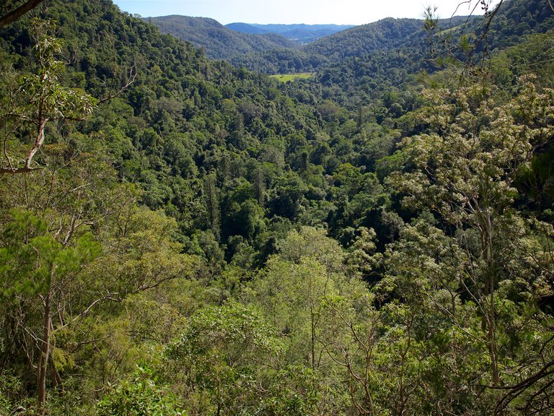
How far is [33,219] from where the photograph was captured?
19.8 feet

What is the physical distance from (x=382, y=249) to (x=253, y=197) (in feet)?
68.9

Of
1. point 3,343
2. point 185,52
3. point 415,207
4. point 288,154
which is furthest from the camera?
point 185,52

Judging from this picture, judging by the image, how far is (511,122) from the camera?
6.65m

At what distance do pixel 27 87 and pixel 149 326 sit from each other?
8769 mm

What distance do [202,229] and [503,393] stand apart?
42.0 meters

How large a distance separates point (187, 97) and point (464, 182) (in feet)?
214

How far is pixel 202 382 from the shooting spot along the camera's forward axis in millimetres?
6377

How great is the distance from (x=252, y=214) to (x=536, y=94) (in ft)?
131

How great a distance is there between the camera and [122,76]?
178 ft

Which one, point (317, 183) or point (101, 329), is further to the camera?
point (317, 183)

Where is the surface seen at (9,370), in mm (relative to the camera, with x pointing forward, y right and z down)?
(9360, -6455, 3911)

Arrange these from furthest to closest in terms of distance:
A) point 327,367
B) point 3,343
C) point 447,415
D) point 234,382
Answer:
point 327,367, point 3,343, point 234,382, point 447,415

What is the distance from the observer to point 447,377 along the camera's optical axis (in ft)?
16.4

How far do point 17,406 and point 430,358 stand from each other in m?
6.36

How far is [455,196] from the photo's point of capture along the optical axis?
6.77 metres

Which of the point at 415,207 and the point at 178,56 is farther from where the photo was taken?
the point at 178,56

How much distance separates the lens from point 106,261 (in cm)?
1151

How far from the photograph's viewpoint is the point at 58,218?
29.8 ft

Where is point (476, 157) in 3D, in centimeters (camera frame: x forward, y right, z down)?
(679, 370, -93)

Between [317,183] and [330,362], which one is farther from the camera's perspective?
[317,183]

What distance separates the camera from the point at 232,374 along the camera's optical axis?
20.7 feet

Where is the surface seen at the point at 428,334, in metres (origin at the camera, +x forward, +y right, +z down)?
(6.25, 2.56, 2.14)
